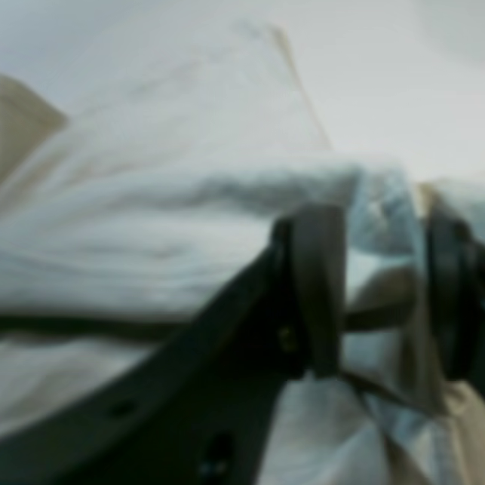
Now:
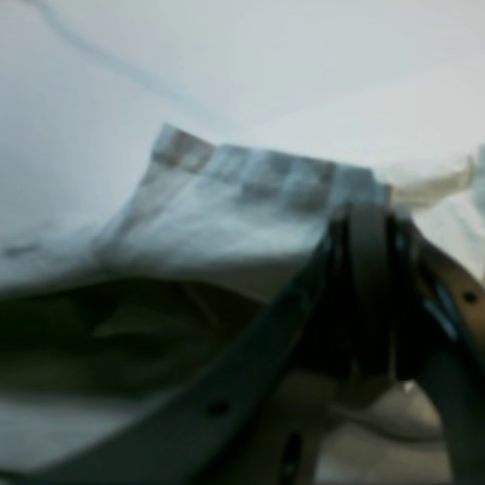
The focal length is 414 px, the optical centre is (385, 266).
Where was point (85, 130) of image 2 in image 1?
out of view
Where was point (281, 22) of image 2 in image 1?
out of view
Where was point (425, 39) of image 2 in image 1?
out of view
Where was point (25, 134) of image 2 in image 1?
out of view
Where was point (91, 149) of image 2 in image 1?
out of view
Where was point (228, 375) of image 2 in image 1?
on the gripper
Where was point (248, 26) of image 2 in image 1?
out of view
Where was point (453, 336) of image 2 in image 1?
on the gripper
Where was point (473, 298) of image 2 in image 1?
on the gripper
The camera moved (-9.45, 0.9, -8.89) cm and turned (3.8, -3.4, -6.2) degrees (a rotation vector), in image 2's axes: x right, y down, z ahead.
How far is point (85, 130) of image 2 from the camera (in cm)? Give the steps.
Match in image 1: out of view, so can't triangulate
Depth ≈ 38.9 cm
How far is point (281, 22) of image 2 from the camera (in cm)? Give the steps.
Match in image 1: out of view, so can't triangulate
Depth ≈ 42.3 cm
